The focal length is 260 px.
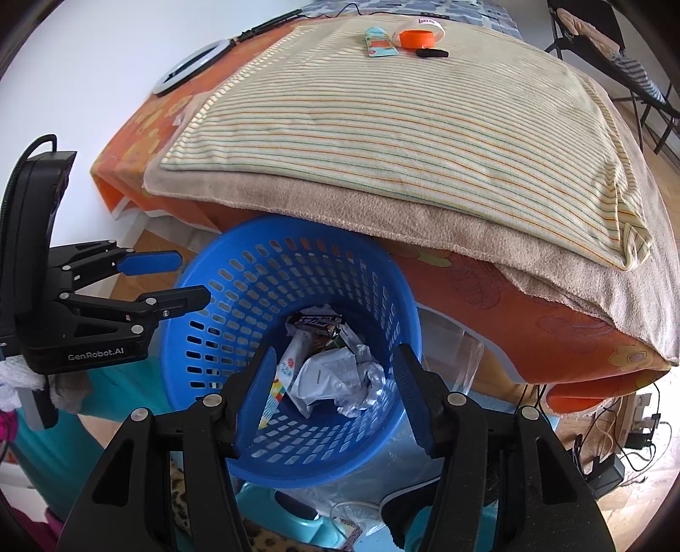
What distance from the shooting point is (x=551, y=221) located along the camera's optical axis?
0.424ft

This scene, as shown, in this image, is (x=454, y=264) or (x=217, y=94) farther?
(x=217, y=94)

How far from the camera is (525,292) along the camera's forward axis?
0.428 feet

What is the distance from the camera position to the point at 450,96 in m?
0.183

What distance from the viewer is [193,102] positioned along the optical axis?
0.269 m

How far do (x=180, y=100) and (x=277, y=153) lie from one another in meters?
0.401

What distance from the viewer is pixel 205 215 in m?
0.324

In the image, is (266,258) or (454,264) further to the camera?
(266,258)

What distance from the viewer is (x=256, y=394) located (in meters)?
0.086

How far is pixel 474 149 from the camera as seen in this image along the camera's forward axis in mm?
160

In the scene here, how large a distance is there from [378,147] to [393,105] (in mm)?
61

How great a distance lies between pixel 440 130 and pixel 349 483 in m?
0.486

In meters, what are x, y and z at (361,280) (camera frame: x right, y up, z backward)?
(0.030, 0.002, -0.293)

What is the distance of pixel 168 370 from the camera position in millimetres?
213

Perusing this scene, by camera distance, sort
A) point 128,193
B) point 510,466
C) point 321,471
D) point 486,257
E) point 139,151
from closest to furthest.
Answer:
point 510,466 → point 486,257 → point 321,471 → point 139,151 → point 128,193

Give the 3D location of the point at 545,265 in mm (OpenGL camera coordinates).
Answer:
(134, 11, -126)

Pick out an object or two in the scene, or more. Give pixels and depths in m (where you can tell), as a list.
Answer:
- striped towel (407, 111): 0.183 m
- blue slotted basket (182, 325): 0.250 m
- black hair tie (432, 53)
- teal patterned packet (380, 43)
- ring light (191, 68)
- long printed wrapper (282, 382): 0.324 m

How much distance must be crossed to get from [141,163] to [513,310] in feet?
1.664
